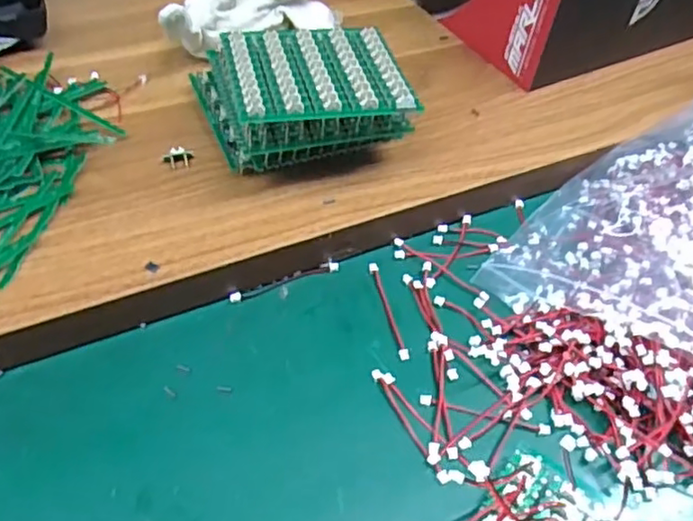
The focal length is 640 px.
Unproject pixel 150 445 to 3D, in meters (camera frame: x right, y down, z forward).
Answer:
(-0.081, 0.077, 0.267)

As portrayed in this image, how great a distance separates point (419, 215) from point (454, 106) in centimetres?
8.2

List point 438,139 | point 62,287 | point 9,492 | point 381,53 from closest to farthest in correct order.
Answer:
point 9,492
point 62,287
point 381,53
point 438,139

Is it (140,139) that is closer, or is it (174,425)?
(174,425)

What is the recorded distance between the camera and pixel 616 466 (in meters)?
0.274

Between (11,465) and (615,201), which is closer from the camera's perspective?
(11,465)

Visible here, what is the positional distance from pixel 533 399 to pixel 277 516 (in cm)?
12.5

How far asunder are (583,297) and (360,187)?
125 millimetres

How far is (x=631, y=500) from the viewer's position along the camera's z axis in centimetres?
26.7

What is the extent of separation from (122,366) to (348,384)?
0.332 ft

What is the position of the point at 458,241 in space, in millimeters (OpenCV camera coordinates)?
(62, -11, 356)

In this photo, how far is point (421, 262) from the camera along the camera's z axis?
0.338 meters

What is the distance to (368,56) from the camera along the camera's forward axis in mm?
332

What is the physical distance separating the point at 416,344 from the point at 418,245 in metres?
0.063

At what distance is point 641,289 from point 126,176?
0.263 metres

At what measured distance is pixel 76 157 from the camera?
0.330 metres

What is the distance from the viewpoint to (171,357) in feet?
0.955

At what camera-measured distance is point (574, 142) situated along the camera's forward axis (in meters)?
0.383

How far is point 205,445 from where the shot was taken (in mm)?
269

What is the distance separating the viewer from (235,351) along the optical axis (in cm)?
29.7

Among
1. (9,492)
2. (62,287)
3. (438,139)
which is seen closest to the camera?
(9,492)

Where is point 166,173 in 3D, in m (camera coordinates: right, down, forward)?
(-0.093, -0.045, 0.332)

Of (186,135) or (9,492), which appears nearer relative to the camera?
(9,492)
